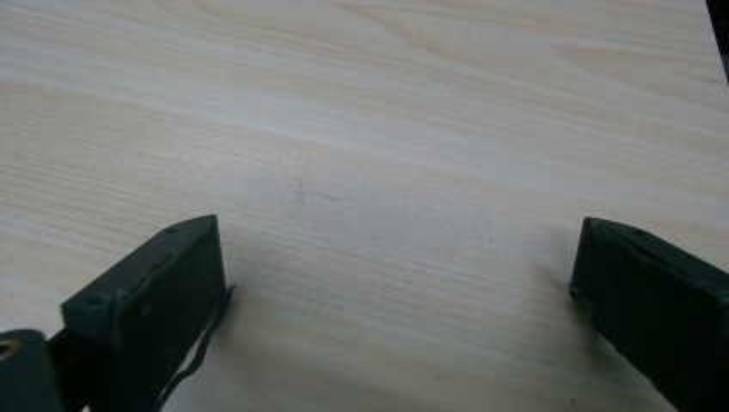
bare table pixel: [387, 129]
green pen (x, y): No green pen visible
